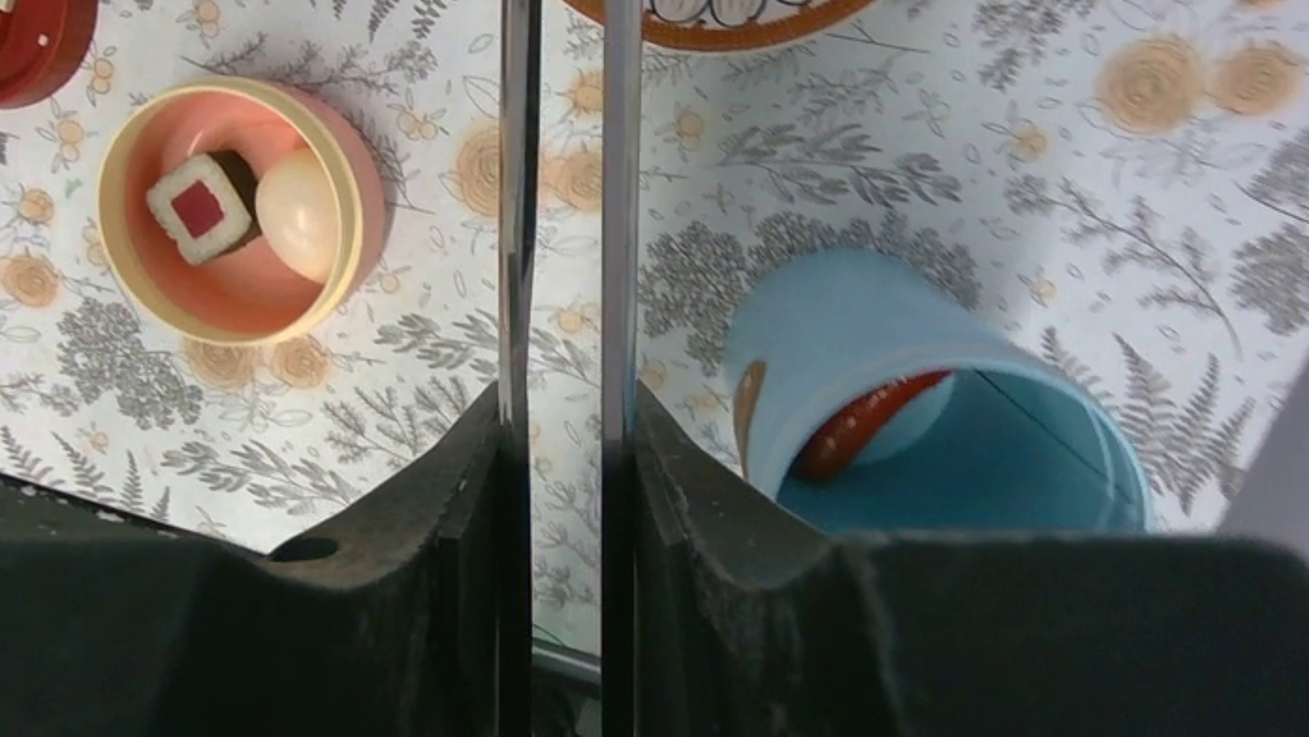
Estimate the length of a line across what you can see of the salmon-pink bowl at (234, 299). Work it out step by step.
True size ≈ 11.4 cm
Opposite edges: (242, 78), (242, 343)
Size in the image = 343 - 78 = 265 px
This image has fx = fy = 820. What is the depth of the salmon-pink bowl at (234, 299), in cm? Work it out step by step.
Depth = focal length * true size / size in the image = 820 * 11.4 / 265 = 35.3 cm
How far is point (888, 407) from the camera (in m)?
0.350
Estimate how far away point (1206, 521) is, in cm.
37.9
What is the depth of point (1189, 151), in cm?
34.2
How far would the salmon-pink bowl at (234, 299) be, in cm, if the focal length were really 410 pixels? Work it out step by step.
Depth = focal length * true size / size in the image = 410 * 11.4 / 265 = 17.6 cm
